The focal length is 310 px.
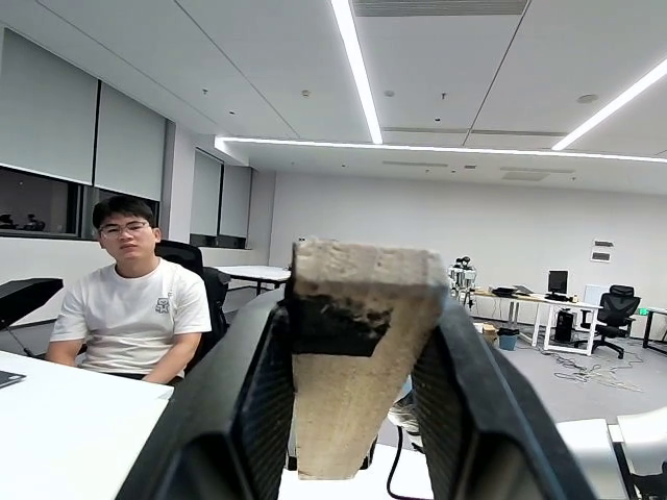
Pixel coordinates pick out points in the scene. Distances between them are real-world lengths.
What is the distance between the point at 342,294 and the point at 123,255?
132.5 cm

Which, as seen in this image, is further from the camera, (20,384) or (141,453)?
(20,384)

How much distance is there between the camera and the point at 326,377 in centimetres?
8.3

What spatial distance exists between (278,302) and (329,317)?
0.68 inches

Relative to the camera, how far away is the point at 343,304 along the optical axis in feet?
0.21

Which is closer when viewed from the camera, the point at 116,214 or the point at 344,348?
the point at 344,348

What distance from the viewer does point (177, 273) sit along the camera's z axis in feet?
4.29

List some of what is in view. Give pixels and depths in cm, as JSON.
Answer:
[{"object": "block", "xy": [354, 416], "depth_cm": 10.1}]

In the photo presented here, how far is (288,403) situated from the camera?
0.250ft

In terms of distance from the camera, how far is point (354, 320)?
0.07 meters

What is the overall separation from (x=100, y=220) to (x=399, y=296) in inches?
53.53

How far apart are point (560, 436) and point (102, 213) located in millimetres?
1383

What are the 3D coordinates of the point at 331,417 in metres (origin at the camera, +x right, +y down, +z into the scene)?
(-0.004, 0.047, 0.101)

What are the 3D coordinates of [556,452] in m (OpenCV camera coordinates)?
(0.031, 0.027, 0.047)

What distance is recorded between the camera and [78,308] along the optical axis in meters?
1.16

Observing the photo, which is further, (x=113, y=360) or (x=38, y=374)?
(x=113, y=360)

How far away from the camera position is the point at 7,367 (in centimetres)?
82.0

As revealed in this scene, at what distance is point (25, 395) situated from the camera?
27.83 inches
